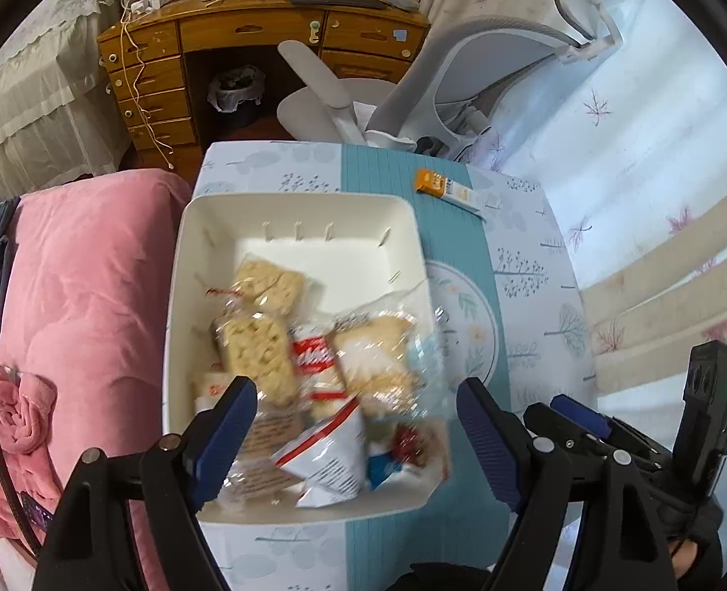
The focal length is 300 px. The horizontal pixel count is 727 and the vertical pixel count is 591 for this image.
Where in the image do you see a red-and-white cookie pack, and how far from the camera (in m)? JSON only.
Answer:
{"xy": [318, 362], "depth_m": 0.282}

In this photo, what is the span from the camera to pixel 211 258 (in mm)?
341

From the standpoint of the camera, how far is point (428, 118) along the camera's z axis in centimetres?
52.2

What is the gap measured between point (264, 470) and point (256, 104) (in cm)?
150.8

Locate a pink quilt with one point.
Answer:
[74,302]

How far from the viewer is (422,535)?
0.928 feet

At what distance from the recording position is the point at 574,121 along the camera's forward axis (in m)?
0.393

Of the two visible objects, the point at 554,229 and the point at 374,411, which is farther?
the point at 554,229

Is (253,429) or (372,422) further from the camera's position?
(372,422)

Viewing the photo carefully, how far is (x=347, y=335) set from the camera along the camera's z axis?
0.964 feet

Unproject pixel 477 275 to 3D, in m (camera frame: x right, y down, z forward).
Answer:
(0.168, -0.029, 0.427)

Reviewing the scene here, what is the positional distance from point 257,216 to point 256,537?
37.0cm

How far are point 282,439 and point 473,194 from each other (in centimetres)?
44.5

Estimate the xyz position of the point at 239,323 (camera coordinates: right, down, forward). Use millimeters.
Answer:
(-119, 27, 276)

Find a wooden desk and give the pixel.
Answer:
(236,51)

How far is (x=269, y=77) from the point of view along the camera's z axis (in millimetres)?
1206

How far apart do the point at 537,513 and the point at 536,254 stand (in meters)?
0.518

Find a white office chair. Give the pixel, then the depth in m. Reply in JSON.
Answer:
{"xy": [454, 80], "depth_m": 0.451}

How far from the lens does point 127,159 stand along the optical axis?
1.046 m

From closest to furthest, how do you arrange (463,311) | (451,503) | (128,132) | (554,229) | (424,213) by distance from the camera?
(451,503) → (463,311) → (424,213) → (554,229) → (128,132)

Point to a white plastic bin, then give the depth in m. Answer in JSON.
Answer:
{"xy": [295, 213], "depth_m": 0.332}

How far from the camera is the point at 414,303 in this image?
0.965 ft
